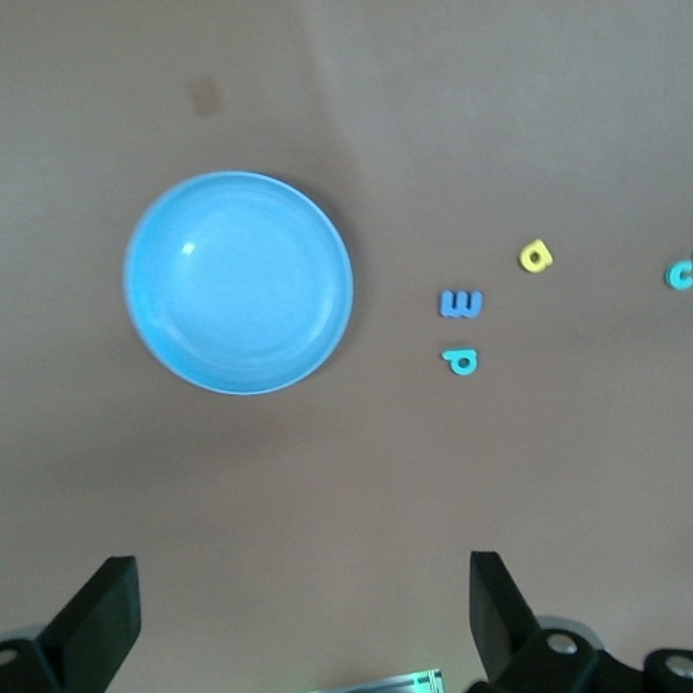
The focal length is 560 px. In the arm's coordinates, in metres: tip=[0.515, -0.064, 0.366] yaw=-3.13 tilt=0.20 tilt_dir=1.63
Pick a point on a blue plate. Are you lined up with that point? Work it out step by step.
Blue plate: at (240, 280)
Where the gripper would land: (326, 309)
Offset right in the picture ≈ -0.078 m
Offset up in the picture ≈ 0.028 m
Picture right, in the arm's axes = (cos(yaw), sin(yaw)) = (cos(-3.13), sin(-3.13)) = (-1.000, -0.012)
Picture up, in the arm's axes = (-sin(yaw), cos(yaw)) = (0.012, -1.000)
Move = offset right * picture right + offset up * picture up = -0.078 * (-1.000, -0.012) + 0.028 * (0.012, -1.000) = (0.078, -0.027) m
Goal = tip + move = (0.515, -0.064) + (0.078, -0.027) = (0.593, -0.091) m
Length of the move = sqrt(0.078^2 + (-0.027)^2) = 0.083 m
Lined up (within 0.02 m)? 0.083 >= 0.02, so no
